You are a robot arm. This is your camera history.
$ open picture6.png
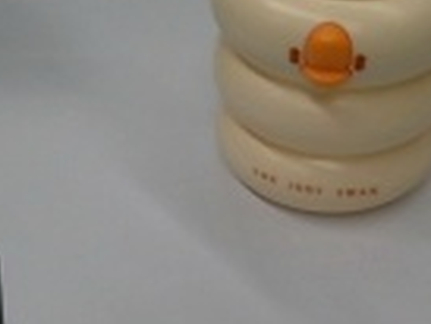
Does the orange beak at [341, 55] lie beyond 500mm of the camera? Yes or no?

no

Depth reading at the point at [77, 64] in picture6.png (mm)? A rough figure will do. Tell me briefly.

The depth is 395mm.

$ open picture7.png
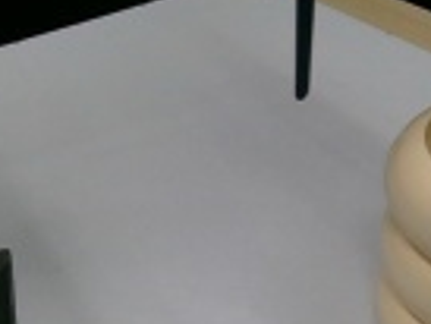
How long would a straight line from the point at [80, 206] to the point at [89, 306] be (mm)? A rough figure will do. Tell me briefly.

Somewhere around 84mm.

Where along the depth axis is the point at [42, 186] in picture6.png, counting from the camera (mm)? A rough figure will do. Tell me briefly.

321mm.

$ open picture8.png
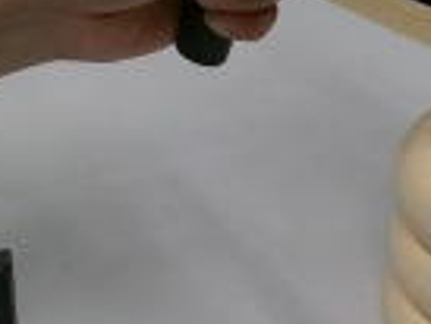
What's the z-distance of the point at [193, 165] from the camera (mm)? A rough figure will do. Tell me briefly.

Roughly 431mm from the viewpoint.

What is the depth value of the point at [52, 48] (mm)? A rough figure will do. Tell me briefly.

276mm.

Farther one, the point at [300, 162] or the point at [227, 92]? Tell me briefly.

That's the point at [227, 92].

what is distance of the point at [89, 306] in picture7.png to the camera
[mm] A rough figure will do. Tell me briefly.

Estimated at 336mm.

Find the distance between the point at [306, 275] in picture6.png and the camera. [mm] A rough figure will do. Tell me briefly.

Around 276mm.

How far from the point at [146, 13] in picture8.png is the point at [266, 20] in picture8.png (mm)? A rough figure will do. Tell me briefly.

Around 48mm.

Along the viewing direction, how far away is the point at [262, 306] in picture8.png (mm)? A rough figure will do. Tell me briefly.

Looks like 326mm.

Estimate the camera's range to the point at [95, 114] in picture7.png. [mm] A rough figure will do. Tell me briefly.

Around 490mm.

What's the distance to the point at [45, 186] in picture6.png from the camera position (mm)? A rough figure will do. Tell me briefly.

321mm or so.

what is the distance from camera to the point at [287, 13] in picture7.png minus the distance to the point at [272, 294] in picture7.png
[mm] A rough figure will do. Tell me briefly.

Around 276mm deeper.

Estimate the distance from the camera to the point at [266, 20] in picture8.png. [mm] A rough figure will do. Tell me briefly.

284mm or so.

